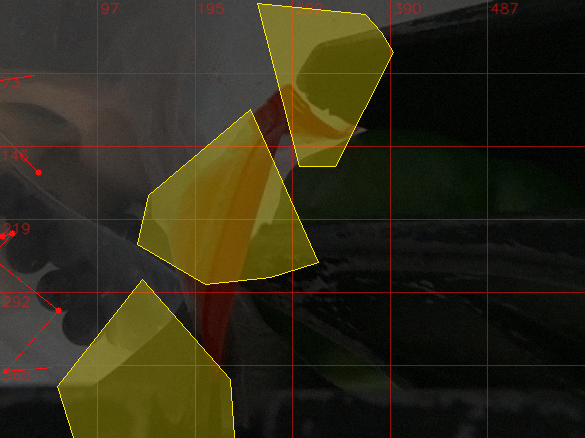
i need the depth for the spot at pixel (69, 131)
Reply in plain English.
Approximately 28.8 cm.
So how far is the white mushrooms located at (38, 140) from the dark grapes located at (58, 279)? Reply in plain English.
roughly 8.4 cm
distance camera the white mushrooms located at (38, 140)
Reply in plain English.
Around 28.2 cm.
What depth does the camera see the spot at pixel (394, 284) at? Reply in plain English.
About 9.1 cm from the camera.
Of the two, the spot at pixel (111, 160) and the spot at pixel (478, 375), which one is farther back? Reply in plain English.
The spot at pixel (111, 160) is the farther one.
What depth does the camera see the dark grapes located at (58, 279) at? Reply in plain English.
The dark grapes located at (58, 279) sits about 31.8 cm away.
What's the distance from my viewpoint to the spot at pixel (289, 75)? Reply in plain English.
The depth is 32.6 cm.
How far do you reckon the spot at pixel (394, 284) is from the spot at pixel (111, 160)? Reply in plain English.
Just about 24.8 cm.
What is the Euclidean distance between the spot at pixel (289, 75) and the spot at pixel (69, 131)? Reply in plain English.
They're about 12.7 cm apart.
